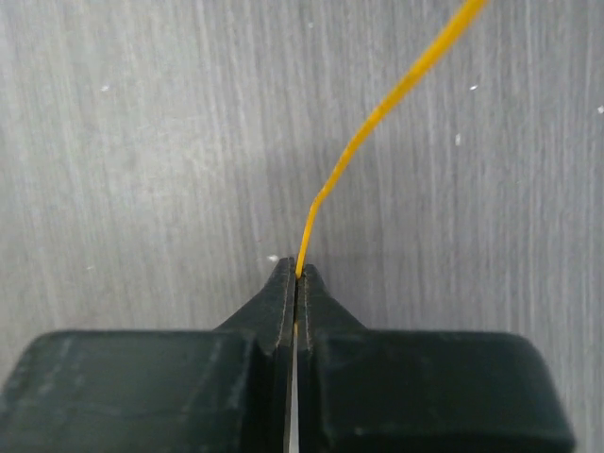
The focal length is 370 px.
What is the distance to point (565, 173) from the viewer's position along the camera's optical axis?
0.16 metres

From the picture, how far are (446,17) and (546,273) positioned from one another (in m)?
0.12

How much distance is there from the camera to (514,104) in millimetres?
153

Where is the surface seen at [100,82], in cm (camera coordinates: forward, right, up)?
(13.9, -7.7, 5.4)

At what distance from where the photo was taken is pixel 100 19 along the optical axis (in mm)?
136

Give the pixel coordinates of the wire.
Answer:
[377,113]

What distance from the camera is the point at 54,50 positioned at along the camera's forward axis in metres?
0.14

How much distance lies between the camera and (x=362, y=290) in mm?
158

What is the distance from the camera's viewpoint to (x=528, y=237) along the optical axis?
161 mm

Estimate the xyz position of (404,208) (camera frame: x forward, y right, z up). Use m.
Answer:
(0.155, 0.042, 0.008)

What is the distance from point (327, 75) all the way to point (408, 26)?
1.49 inches

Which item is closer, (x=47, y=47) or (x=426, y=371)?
(x=426, y=371)

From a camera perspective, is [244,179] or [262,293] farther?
[244,179]

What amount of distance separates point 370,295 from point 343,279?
1.4 centimetres

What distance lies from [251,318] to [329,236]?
0.07m

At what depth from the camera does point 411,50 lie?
147 millimetres

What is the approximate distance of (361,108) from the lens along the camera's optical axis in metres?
0.15

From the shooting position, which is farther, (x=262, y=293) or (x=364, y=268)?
(x=364, y=268)
